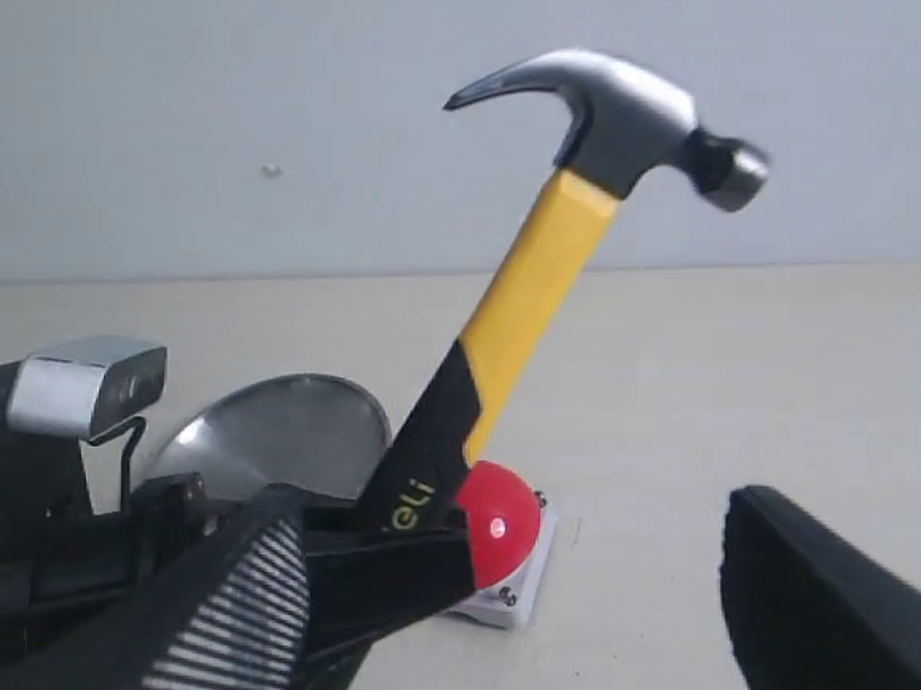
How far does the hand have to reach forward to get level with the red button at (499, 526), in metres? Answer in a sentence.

Only counting the approach direction, the red button at (499, 526) is forward of the fingertip plane by 0.304 m.

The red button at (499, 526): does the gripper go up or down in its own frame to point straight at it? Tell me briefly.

The gripper should go down.

